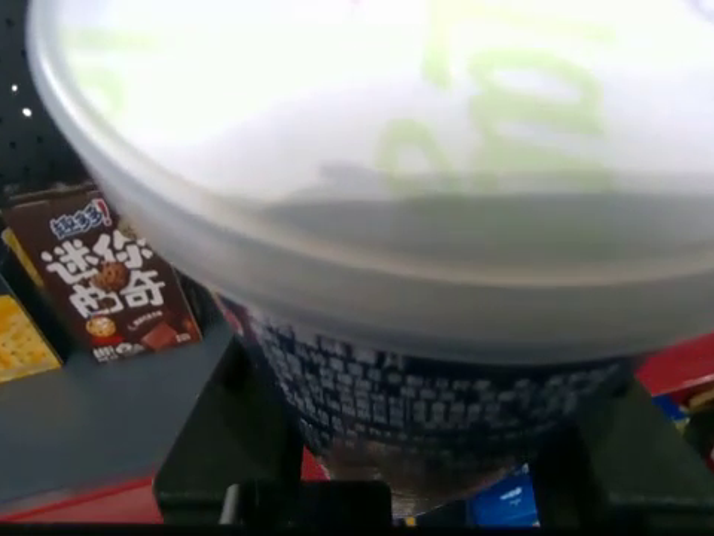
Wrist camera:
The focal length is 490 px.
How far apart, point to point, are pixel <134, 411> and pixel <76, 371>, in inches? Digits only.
3.1

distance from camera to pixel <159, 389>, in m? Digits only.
0.378

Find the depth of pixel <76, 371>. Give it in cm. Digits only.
40.2

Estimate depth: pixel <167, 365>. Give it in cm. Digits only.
39.7

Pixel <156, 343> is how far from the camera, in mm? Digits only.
405

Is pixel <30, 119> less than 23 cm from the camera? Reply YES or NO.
NO

